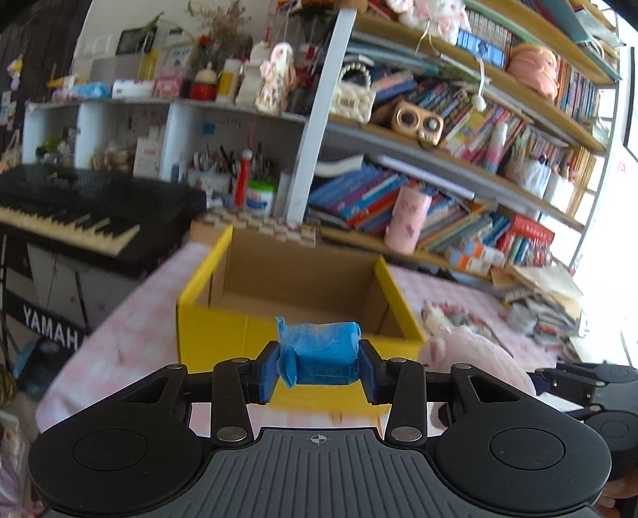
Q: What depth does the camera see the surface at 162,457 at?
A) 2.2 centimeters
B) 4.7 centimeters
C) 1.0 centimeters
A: B) 4.7 centimeters
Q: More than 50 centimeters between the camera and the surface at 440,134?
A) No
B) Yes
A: B) Yes
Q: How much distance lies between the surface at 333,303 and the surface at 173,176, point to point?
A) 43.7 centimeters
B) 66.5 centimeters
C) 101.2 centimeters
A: B) 66.5 centimeters
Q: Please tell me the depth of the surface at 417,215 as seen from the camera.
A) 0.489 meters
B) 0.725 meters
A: B) 0.725 meters
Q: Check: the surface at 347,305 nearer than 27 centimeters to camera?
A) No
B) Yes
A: A) No
